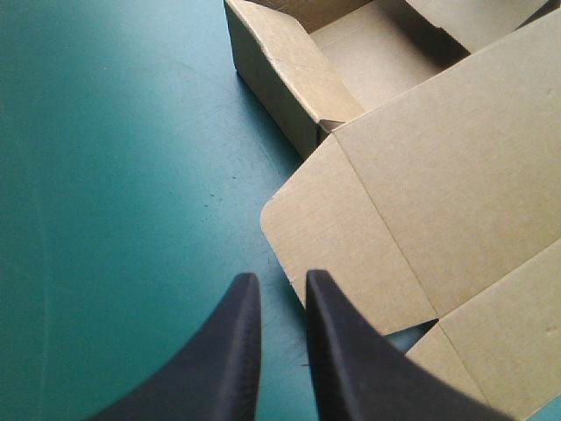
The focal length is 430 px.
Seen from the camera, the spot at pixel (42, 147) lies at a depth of 48.6 cm.
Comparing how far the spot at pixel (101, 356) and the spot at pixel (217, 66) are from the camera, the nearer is the spot at pixel (101, 356).
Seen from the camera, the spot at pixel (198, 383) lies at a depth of 6.8 cm.
